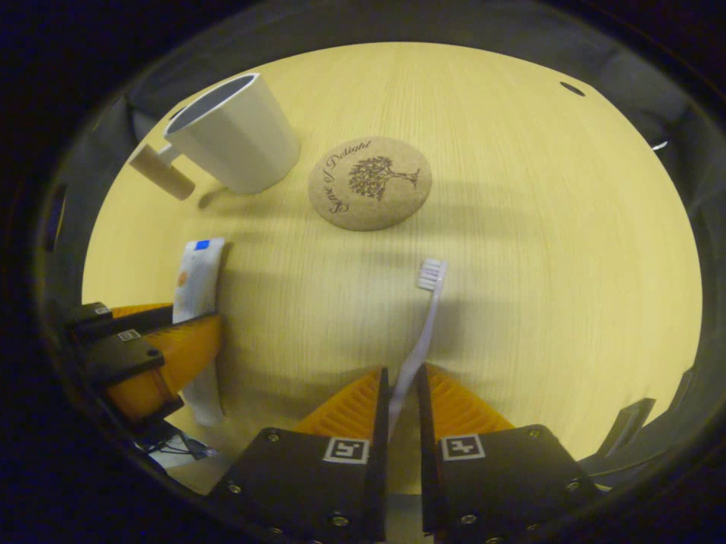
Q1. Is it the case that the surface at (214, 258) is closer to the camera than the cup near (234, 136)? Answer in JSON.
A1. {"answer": false}

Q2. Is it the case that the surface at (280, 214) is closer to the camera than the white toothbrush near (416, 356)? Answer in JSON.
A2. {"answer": false}

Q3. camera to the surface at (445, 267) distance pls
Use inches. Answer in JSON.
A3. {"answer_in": 6.6}

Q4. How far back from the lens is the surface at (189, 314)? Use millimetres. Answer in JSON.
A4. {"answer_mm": 180}

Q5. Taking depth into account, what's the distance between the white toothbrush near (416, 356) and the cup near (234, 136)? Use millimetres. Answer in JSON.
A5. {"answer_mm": 217}

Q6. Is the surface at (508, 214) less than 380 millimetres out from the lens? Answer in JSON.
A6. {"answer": true}

